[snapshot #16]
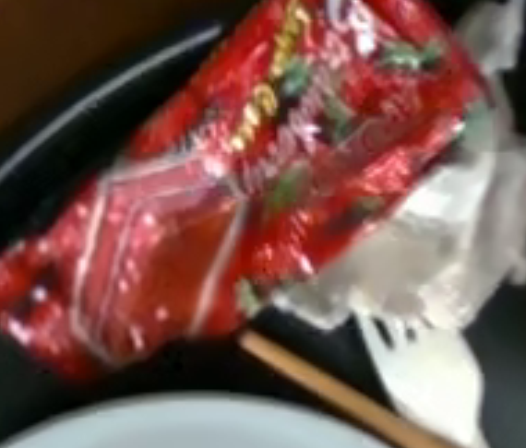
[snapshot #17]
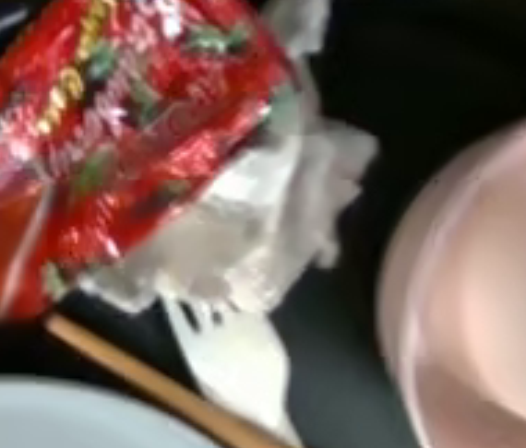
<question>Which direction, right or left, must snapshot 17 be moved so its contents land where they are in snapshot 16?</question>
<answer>right</answer>
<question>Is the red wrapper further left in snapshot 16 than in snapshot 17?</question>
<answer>no</answer>
